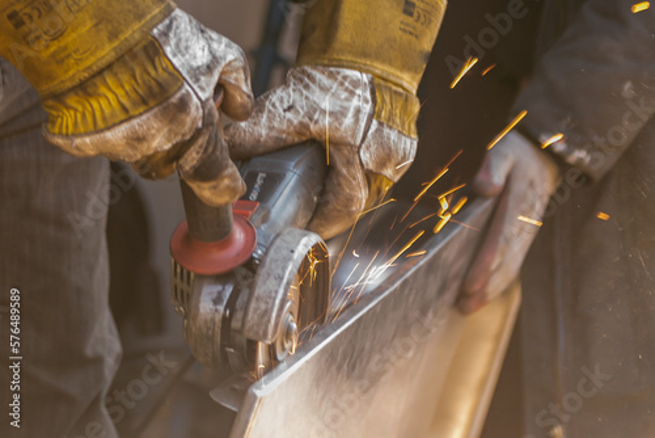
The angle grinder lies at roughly sixty-eight centimetres from the camera.
